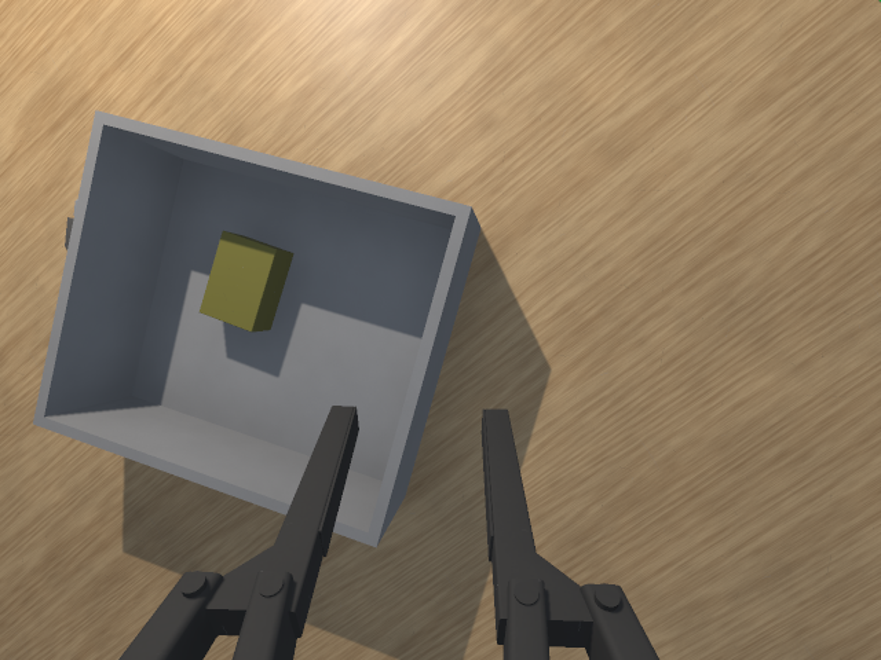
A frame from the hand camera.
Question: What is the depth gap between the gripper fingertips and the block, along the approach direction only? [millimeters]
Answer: 163

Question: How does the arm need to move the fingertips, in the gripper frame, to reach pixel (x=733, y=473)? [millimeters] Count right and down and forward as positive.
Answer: [+179, +128, +105]

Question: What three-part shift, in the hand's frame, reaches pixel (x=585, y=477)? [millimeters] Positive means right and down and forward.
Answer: [+94, +140, +110]

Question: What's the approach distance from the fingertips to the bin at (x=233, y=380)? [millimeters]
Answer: 157

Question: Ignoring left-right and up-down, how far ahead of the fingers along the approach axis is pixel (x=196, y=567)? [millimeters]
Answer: 101

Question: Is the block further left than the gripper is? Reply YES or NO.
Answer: YES

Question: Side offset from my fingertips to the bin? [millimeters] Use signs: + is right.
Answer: -142

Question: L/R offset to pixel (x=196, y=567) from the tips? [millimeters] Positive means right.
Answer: -174

